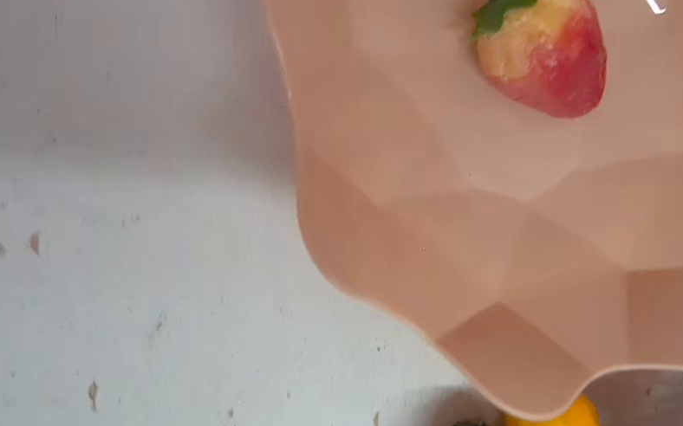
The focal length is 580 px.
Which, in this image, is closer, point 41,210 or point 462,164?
point 41,210

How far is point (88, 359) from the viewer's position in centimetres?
25.6

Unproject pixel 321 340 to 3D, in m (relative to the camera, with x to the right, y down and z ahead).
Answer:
(-0.008, 0.055, 0.270)

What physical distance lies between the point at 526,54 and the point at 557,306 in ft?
0.35

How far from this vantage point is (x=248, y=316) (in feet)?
0.87

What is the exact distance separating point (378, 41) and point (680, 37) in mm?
154

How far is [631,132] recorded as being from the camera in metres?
0.29

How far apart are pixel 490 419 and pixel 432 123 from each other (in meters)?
0.14

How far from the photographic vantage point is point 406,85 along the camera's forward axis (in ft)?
0.89

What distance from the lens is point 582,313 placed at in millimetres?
252

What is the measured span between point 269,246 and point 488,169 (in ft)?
0.36

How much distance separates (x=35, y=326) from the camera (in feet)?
0.83

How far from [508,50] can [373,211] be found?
0.291ft

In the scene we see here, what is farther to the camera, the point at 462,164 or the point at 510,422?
the point at 462,164

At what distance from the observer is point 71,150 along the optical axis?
26.2 centimetres

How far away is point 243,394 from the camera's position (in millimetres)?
263

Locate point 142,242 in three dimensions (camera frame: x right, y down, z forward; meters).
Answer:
(-0.084, 0.012, 0.263)

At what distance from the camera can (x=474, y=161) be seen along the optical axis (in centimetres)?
28.2

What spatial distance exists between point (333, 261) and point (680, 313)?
6.28 inches

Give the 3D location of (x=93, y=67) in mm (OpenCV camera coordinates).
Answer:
(-105, -58, 266)
